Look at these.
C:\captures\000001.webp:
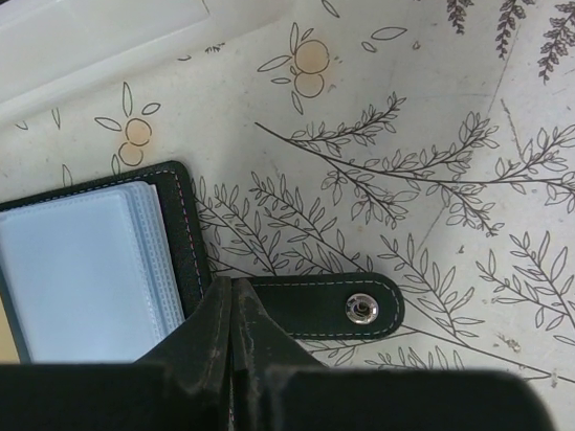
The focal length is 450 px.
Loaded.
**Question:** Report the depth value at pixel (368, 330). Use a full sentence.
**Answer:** The distance from the camera to pixel (368, 330) comes out to 14.5cm.

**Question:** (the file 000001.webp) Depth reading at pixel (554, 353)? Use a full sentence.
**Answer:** The estimated depth of pixel (554, 353) from the camera is 14.1cm.

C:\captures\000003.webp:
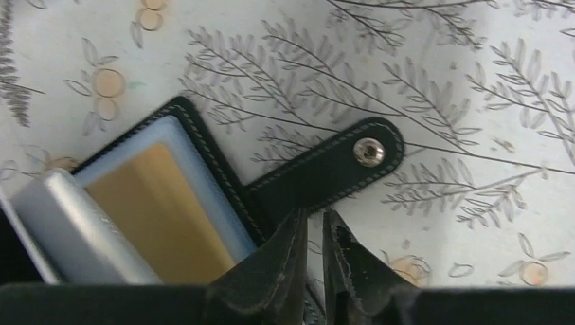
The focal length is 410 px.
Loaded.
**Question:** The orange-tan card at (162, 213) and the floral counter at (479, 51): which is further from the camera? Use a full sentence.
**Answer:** Comparing the floral counter at (479, 51) and the orange-tan card at (162, 213), the more distant object is the orange-tan card.

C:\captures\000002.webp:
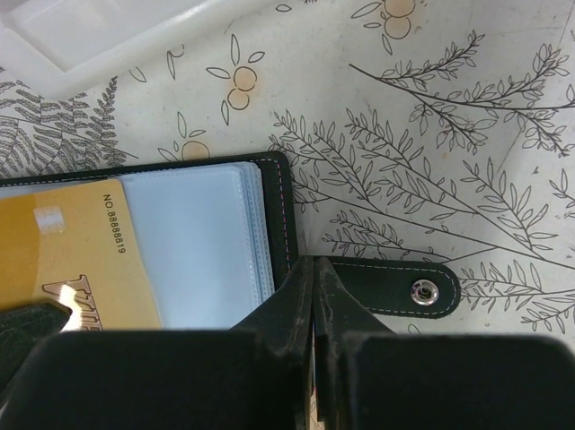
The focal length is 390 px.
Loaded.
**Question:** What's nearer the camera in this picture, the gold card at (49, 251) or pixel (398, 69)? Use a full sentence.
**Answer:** Comparing the gold card at (49, 251) and pixel (398, 69), the smaller distance from the camera belongs to pixel (398, 69).

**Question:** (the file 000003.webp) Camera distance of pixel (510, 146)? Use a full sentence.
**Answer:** The camera depth at pixel (510, 146) is 13.5cm.

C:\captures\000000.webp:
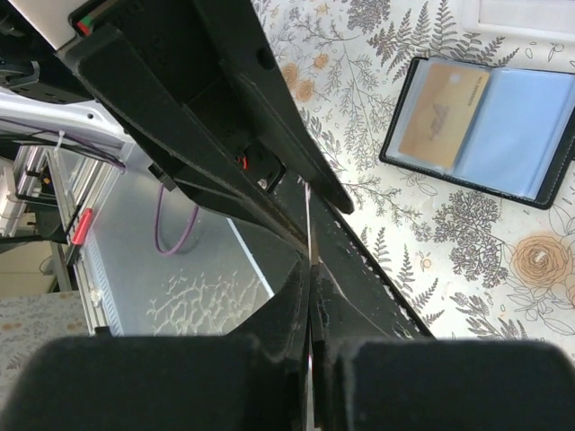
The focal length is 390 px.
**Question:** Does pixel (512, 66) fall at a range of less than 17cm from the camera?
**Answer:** No.

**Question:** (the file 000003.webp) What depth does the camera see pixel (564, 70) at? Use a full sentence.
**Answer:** Along the camera's viewing axis, pixel (564, 70) is 12.8cm out.

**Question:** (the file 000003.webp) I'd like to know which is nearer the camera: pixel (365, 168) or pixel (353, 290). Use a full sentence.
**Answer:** Between pixel (365, 168) and pixel (353, 290), the one closer to the camera is pixel (353, 290).

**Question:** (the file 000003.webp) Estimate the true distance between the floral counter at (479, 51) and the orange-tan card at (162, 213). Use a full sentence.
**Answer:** Taking depth into account, the floral counter at (479, 51) and the orange-tan card at (162, 213) are 12.7cm apart.

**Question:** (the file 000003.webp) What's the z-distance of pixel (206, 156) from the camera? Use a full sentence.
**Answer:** From the lens, pixel (206, 156) is about 15.5cm away.

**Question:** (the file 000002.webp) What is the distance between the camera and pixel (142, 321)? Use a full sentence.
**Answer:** The range from the camera to pixel (142, 321) is 17.1cm.

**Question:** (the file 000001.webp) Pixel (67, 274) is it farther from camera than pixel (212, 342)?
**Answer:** Yes.

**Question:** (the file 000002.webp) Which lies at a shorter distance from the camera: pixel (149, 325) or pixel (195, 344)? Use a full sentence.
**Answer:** Of pixel (149, 325) and pixel (195, 344), nearest the camera position is pixel (195, 344).

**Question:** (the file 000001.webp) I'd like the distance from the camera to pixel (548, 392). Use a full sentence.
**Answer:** Pixel (548, 392) lies at roughly 14.3cm from the camera.

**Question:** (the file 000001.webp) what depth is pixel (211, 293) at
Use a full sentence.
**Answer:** The image puts pixel (211, 293) at a depth of 12.4cm.

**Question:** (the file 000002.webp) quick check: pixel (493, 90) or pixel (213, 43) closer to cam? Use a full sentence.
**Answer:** Of pixel (493, 90) and pixel (213, 43), the shallower in depth is pixel (493, 90).

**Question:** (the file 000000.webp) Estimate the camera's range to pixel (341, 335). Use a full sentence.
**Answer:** Seen from the camera, pixel (341, 335) lies at a depth of 7.6cm.

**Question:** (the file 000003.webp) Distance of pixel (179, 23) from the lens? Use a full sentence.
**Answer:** The camera depth at pixel (179, 23) is 15.1cm.

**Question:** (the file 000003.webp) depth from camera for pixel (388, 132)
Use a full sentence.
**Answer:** Seen from the camera, pixel (388, 132) lies at a depth of 13.9cm.

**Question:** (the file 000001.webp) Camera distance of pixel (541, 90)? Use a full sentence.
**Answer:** The image puts pixel (541, 90) at a depth of 13.0cm.

